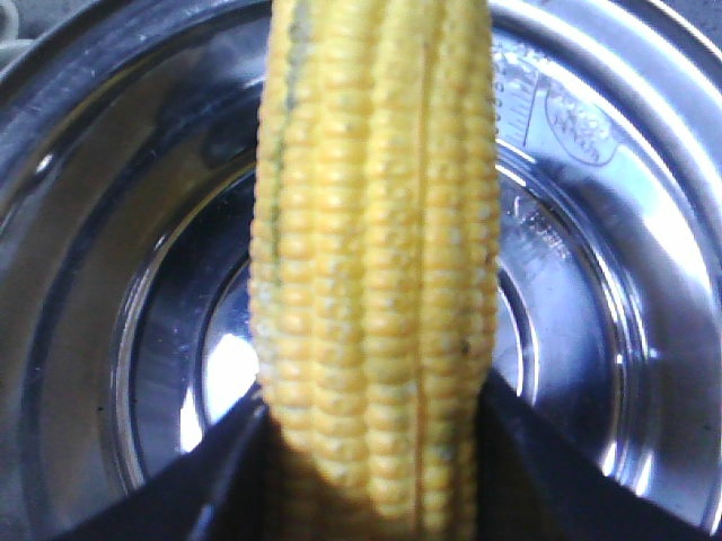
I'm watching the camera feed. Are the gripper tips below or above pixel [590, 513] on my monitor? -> above
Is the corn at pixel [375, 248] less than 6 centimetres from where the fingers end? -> yep
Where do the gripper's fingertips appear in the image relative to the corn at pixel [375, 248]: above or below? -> below
